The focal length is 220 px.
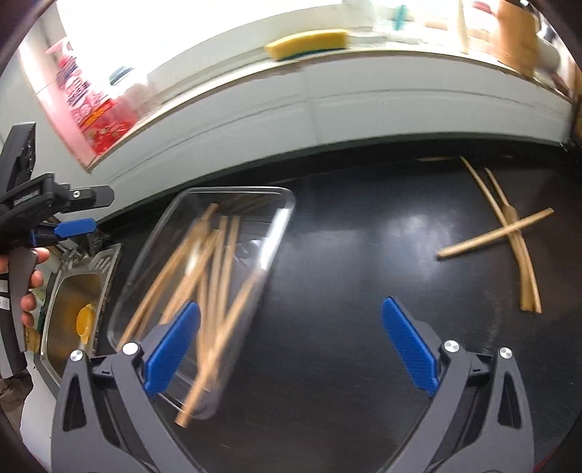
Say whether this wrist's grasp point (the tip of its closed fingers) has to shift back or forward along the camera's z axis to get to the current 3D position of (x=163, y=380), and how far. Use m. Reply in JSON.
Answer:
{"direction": "back", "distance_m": 0.066}

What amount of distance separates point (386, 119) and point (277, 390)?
0.381 meters

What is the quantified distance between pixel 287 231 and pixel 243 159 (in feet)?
0.480

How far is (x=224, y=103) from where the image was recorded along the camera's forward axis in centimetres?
25.4

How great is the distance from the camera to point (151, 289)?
0.867 feet

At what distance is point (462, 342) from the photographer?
167 mm

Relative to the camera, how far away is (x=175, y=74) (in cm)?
26.1

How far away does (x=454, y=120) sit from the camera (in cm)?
26.1

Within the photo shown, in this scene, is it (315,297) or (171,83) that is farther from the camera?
(171,83)

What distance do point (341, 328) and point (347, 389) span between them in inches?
2.61

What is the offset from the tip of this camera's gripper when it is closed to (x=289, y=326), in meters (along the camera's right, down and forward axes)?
(-0.004, 0.058, 0.100)

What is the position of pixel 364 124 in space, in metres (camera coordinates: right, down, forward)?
(0.108, -0.172, 0.290)

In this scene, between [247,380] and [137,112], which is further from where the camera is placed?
[137,112]

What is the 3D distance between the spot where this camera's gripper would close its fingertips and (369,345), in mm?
125

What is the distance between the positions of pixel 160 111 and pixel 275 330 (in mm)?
362

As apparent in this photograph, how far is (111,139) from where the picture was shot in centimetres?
27.3

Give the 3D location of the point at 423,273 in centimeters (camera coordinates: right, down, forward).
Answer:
(15.0, 3.9, 22.1)

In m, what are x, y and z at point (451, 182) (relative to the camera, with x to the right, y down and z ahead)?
(0.246, -0.089, 0.274)

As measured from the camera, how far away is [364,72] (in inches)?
8.66

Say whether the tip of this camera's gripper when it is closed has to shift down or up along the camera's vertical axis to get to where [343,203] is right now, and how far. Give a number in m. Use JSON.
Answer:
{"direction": "up", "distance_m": 0.086}

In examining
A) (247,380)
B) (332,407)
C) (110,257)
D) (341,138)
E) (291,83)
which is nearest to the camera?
(332,407)

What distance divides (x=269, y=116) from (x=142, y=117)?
0.240 meters

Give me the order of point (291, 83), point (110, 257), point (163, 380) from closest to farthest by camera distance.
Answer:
1. point (163, 380)
2. point (291, 83)
3. point (110, 257)

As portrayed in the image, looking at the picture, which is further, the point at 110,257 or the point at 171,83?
the point at 110,257

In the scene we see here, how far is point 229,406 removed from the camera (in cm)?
19.1

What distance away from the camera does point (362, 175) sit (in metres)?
0.319

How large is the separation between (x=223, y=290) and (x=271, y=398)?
0.474 ft
